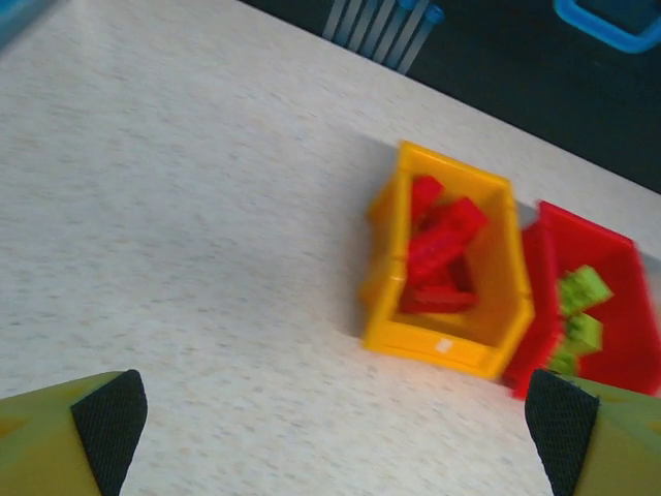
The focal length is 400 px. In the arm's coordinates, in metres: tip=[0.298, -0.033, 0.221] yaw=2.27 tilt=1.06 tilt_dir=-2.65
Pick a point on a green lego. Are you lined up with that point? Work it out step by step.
Green lego: pixel (584, 289)
Where the gripper would land if lowered straight down: (225, 457)
Gap right in the picture ~ 0.302 m
Gap up in the picture ~ 0.146 m
Picture right, in the arm's axes = (cos(yaw), sin(yaw)) = (cos(2.27), sin(2.27)) = (-0.644, 0.765)
Picture up, in the arm's axes = (-sin(yaw), cos(yaw)) = (-0.765, -0.644)
Move = gap right * picture right + gap up * picture up = 0.302 * (-0.644, 0.765) + 0.146 * (-0.765, -0.644) = (-0.306, 0.137) m
Target = tip + move = (0.298, -0.033) + (-0.306, 0.137) = (-0.008, 0.104) m
Length of the move = sqrt((-0.306)**2 + 0.137**2) = 0.335 m
Lined up (within 0.02 m)? 0.335 >= 0.02, so no
